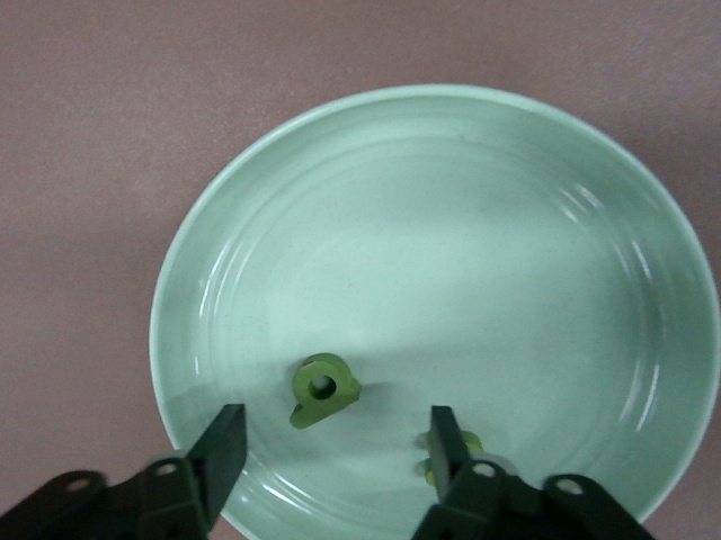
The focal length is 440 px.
**In the image seen by the wrist camera, must the arm shift upward or downward to aim at the green plate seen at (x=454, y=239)?**
up

**Along the approach axis only, how far from the fingertips to the green plate?**
0.8cm

**State the lateral offset of the green plate with respect to the gripper tips.**
right by 4.4cm

